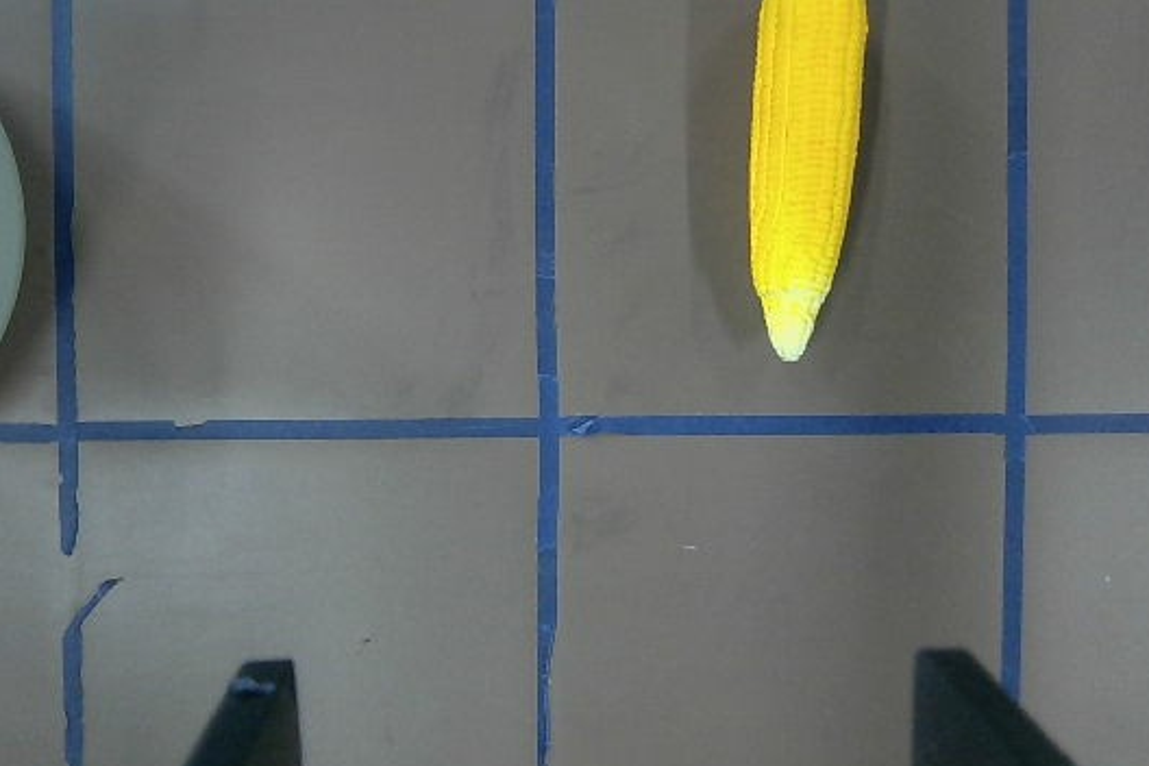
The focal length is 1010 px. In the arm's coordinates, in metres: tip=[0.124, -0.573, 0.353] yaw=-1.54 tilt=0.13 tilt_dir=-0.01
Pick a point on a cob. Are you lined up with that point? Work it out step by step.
Cob: pixel (812, 22)
Spot straight below the gripper: (552, 446)
Error right in the image ≈ 0.121 m
Error up in the image ≈ 0.196 m
Image right, in the arm's axes = (cos(yaw), sin(yaw)) = (cos(-1.54), sin(-1.54)) = (0.031, -1.000)
Image up, in the arm's axes = (-sin(yaw), cos(yaw)) = (1.000, 0.031)
Move = error right × image right + error up × image up = 0.121 × (0.031, -1.000) + 0.196 × (1.000, 0.031) = (0.200, -0.115) m
New position = tip + move = (0.124, -0.573) + (0.200, -0.115) = (0.324, -0.688) m
Distance to move = √(0.200² + (-0.115)²) = 0.231 m
Lined up (within 0.02 m)? 0.231 ≥ 0.02, so no
